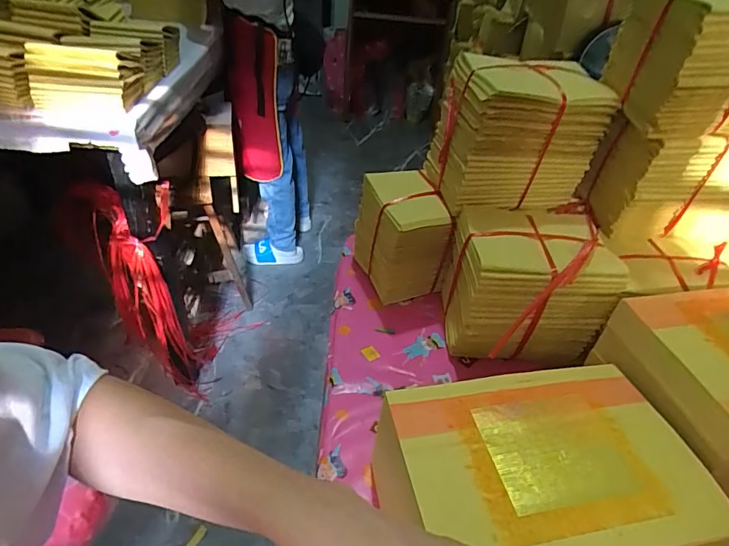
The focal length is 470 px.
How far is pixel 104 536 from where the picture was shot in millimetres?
1061

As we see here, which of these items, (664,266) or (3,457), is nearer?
(3,457)

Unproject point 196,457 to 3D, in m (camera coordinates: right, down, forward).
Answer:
(-0.097, 0.107, 0.270)

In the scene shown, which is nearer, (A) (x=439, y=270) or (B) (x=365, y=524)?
(B) (x=365, y=524)

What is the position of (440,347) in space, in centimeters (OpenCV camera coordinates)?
(9.8, 9.7, 60.4)

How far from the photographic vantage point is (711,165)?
520 mm

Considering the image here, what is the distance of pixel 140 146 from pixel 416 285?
2.053ft

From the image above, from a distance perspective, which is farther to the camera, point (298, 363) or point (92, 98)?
point (298, 363)

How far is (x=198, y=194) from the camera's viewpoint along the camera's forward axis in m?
1.329

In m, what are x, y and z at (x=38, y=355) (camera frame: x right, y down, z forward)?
(-0.216, 0.055, 0.309)

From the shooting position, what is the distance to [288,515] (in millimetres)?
231

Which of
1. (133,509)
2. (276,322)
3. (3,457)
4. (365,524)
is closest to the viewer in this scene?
(365,524)

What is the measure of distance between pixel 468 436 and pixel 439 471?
0.039 metres

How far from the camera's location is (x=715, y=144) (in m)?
0.504

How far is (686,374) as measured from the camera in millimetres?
405

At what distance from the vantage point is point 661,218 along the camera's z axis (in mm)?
570

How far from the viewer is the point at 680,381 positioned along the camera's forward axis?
16.04 inches

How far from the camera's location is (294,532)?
22.5cm

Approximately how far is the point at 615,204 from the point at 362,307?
1.129 feet

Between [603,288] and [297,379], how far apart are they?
109.3 centimetres

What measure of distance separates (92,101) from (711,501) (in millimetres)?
1052

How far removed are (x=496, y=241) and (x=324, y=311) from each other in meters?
1.172

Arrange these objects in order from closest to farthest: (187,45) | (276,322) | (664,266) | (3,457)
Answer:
(3,457) → (664,266) → (187,45) → (276,322)
